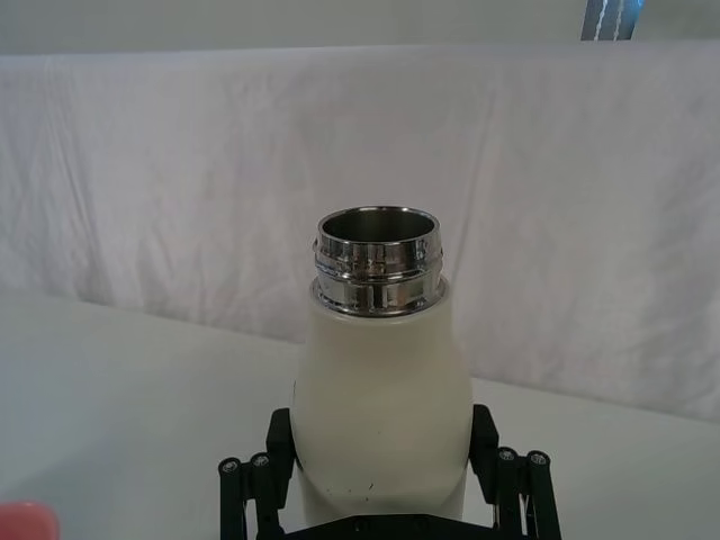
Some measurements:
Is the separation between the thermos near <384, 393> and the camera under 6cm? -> no
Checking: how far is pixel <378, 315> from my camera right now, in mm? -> 135mm
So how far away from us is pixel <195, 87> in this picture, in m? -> 0.500m
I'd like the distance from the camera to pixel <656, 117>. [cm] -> 37.1cm
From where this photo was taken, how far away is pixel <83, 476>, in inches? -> 13.4in
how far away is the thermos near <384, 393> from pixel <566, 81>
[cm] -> 36.0cm
